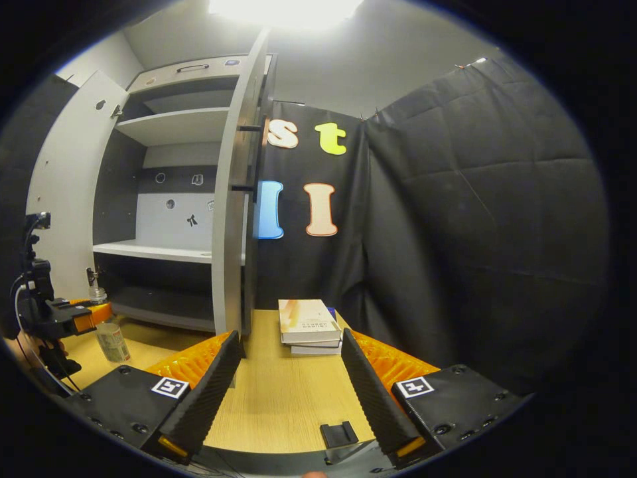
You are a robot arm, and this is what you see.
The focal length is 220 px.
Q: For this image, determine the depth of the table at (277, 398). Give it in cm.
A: The camera is 37.8cm from the table at (277, 398).
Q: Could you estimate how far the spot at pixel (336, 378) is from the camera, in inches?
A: 19.3in.
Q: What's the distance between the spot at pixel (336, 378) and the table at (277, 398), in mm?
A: About 190mm, straight-line.
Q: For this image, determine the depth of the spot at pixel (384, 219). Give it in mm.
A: The spot at pixel (384, 219) sits about 1056mm away.
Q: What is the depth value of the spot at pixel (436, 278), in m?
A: About 0.755m from the camera.
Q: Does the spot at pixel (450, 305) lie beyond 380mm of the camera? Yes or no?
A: Yes
